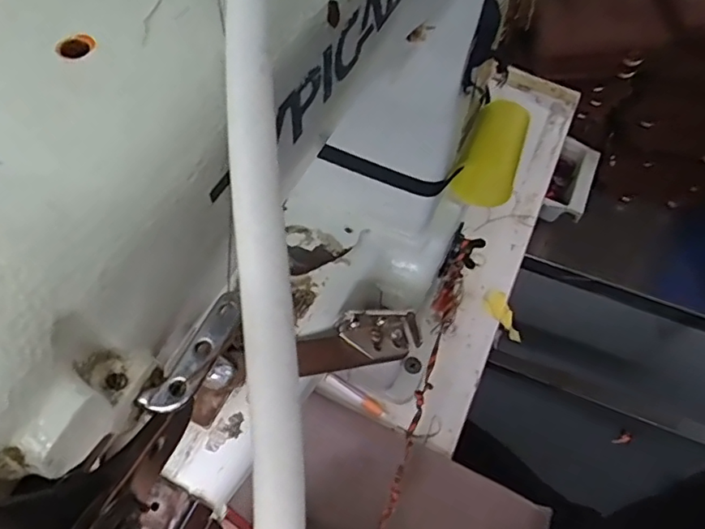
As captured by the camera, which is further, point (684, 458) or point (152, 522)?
point (684, 458)

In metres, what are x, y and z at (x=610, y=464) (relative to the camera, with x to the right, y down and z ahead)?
(0.571, 0.443, 1.247)

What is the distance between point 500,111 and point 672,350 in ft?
3.783

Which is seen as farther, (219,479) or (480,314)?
(480,314)

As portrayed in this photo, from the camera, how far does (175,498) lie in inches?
10.42

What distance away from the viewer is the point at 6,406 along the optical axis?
3.52 inches

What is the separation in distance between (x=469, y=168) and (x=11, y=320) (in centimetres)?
29.0

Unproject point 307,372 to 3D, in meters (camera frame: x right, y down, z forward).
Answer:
(-0.024, 0.059, 0.309)

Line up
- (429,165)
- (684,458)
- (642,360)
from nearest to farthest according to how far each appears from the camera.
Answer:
1. (429,165)
2. (684,458)
3. (642,360)

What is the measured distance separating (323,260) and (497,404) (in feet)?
3.440

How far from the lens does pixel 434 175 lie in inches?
12.85

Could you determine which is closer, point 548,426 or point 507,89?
point 507,89

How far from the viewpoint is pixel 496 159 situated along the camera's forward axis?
0.362m

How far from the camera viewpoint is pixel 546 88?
2.524 ft

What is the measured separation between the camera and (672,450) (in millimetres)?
1213

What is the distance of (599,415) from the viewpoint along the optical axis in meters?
1.278

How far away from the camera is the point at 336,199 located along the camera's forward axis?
356 mm

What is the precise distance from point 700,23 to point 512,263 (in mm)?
402

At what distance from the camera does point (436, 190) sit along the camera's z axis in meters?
0.331

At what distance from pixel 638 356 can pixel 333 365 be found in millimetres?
1286

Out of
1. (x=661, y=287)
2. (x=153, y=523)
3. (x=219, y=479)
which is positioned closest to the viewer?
(x=153, y=523)

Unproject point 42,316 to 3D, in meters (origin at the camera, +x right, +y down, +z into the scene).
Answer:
(-0.051, 0.008, 0.093)

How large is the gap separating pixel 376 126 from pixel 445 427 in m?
0.284
